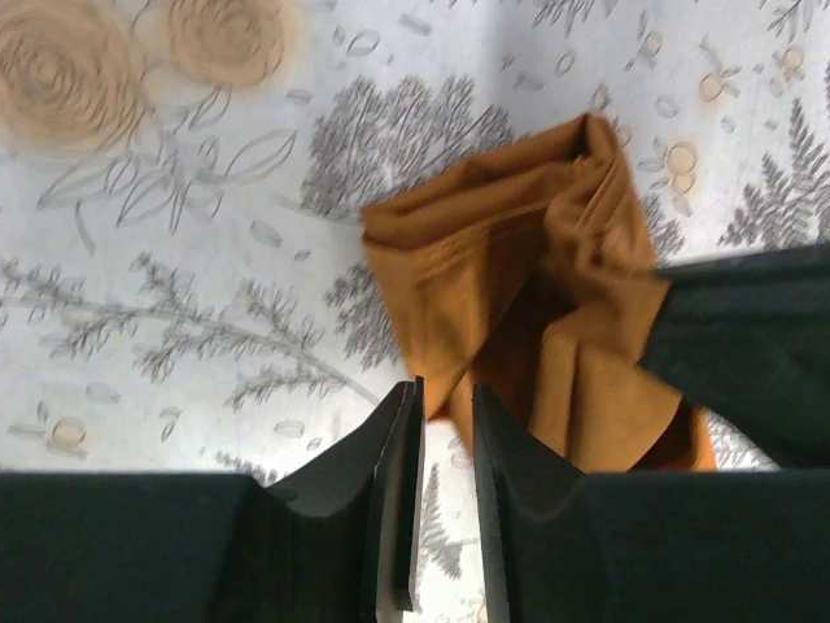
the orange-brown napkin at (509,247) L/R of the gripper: right
